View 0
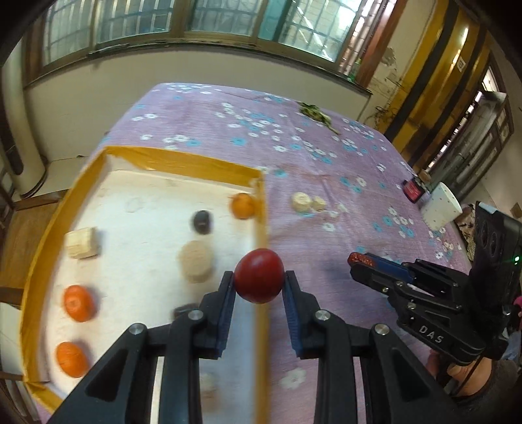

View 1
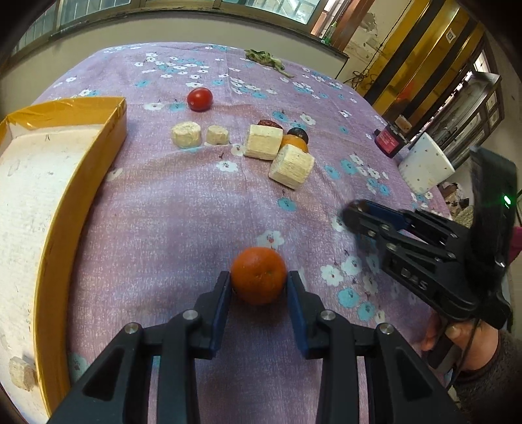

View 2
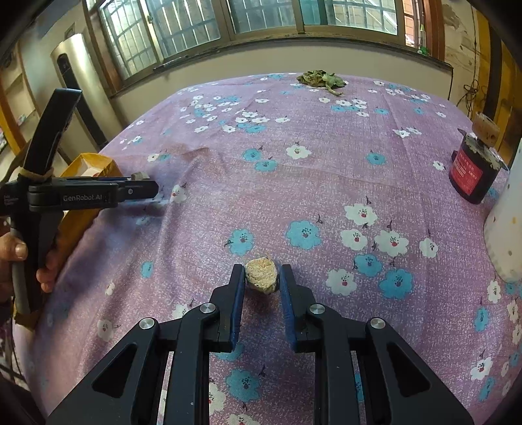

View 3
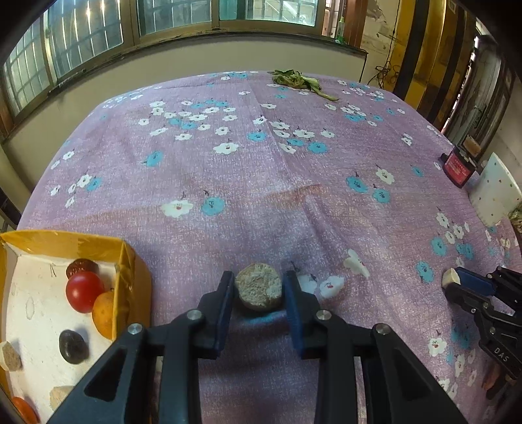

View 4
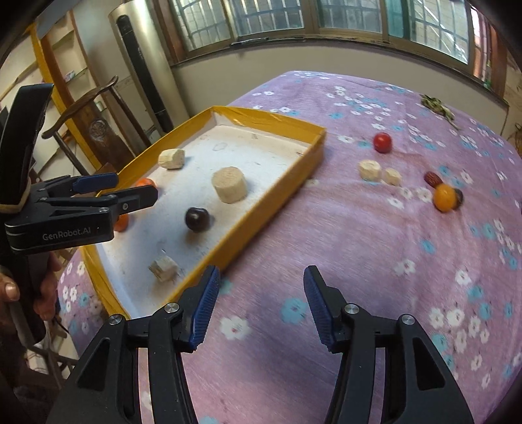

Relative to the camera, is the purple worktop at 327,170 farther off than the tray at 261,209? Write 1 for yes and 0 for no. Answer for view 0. 1
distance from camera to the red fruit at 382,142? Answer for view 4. The depth is 22.8 cm.
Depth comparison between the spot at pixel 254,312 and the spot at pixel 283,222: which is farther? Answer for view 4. It's the spot at pixel 283,222.
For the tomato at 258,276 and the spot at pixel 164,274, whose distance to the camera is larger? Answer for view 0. The spot at pixel 164,274 is more distant.
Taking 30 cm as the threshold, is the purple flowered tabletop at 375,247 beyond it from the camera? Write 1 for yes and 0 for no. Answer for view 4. 0
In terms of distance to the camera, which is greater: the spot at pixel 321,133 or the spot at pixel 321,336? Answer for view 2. The spot at pixel 321,133, by depth.
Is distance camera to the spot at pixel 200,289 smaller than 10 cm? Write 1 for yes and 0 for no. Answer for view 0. 0
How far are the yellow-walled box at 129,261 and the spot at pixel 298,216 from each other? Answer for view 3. Just about 12.4 cm.
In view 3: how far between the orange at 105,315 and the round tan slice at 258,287 approx 9.5 cm
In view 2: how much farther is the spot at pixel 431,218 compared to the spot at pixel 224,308 Depth difference is 5.1 cm.
